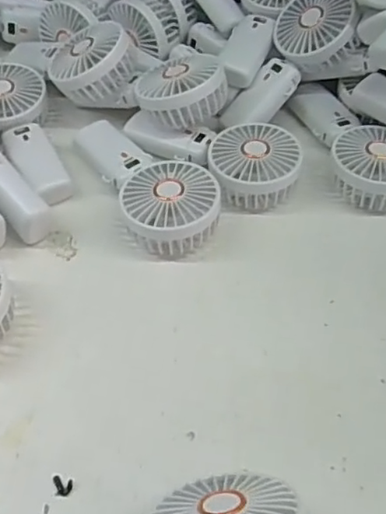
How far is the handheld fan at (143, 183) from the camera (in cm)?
55.9
